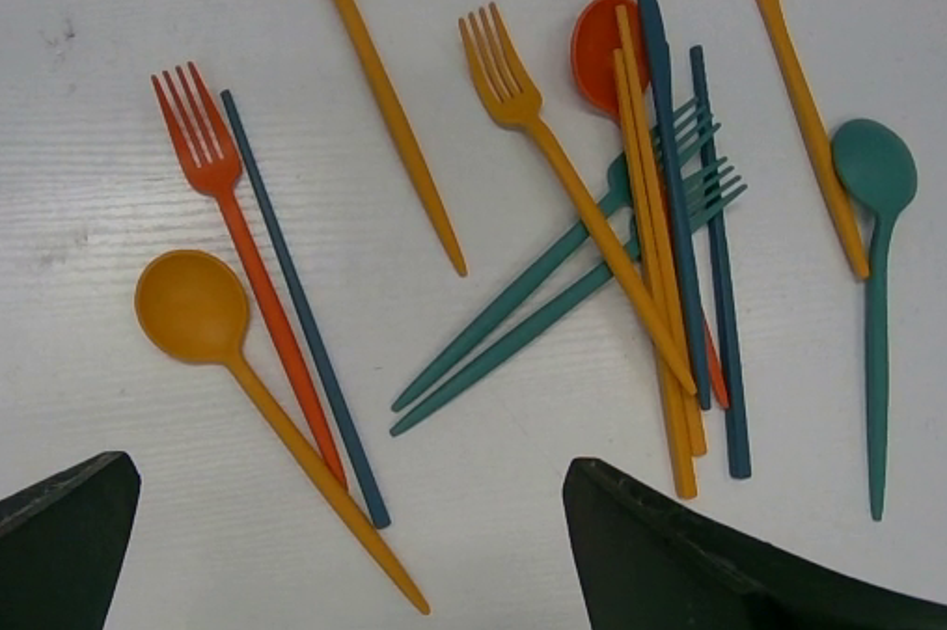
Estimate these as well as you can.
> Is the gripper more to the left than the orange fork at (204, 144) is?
No
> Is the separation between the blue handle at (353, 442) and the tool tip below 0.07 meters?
No
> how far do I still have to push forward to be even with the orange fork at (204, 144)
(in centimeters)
Roughly 17.5 centimeters.
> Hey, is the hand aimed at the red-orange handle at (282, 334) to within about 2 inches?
No
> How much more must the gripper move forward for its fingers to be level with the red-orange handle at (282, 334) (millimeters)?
118 millimeters along the approach axis.
